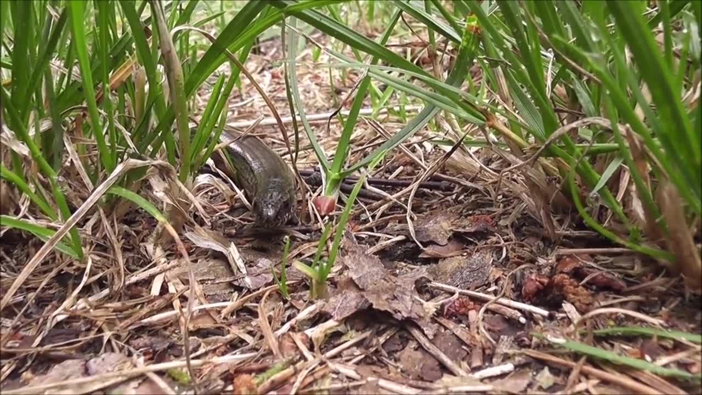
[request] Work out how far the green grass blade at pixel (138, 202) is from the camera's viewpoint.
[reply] Around 11.0 inches.
